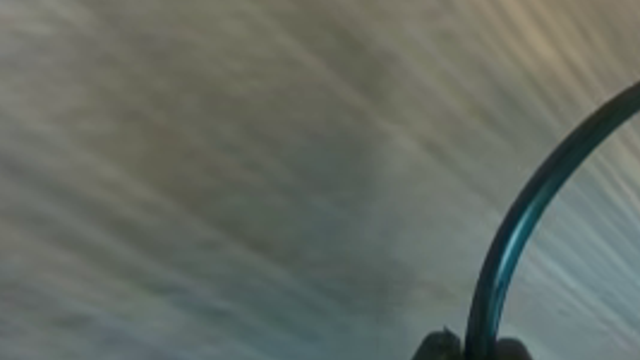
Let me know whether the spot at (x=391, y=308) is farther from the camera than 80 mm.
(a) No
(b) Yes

b

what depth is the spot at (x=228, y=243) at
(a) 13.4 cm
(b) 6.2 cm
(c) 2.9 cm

a

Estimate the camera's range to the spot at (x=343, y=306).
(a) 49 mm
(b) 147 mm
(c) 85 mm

b

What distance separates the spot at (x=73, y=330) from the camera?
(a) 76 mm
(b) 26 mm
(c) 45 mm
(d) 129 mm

d

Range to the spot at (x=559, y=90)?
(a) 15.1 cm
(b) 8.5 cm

a

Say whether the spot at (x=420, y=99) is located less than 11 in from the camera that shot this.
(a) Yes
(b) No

a

